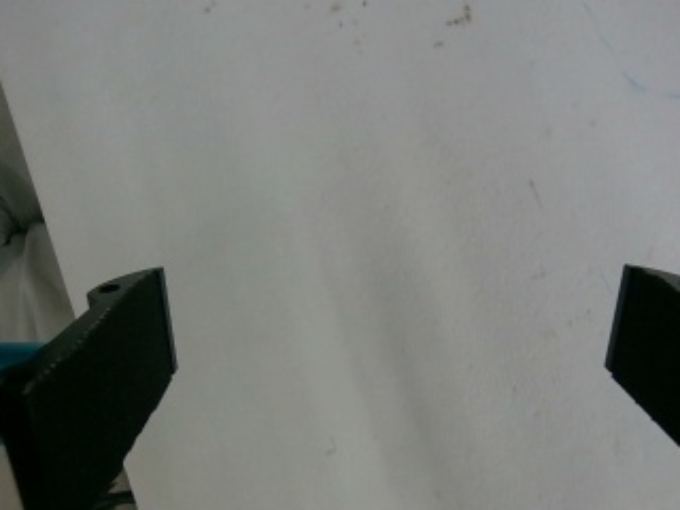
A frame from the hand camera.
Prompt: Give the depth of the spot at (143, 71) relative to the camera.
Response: About 9.7 in from the camera.

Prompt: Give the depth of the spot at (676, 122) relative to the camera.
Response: About 8.8 in from the camera.

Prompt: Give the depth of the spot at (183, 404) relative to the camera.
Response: About 9.0 in from the camera.

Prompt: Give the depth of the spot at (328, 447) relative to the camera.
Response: About 8.8 in from the camera.

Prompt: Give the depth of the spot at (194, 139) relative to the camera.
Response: About 9.5 in from the camera.

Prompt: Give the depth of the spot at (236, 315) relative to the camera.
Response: About 9.1 in from the camera.

